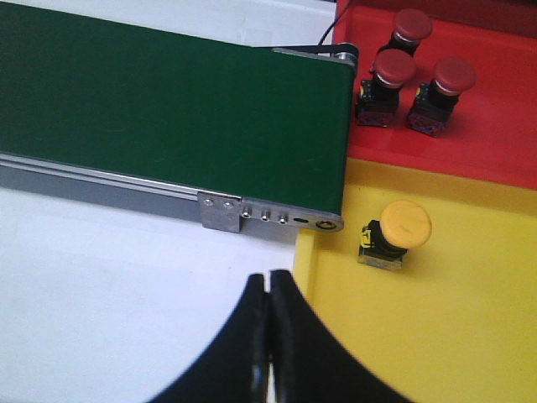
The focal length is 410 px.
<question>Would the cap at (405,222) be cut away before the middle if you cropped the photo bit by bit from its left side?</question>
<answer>no</answer>
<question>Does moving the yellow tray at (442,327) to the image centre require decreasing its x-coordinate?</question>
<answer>yes</answer>
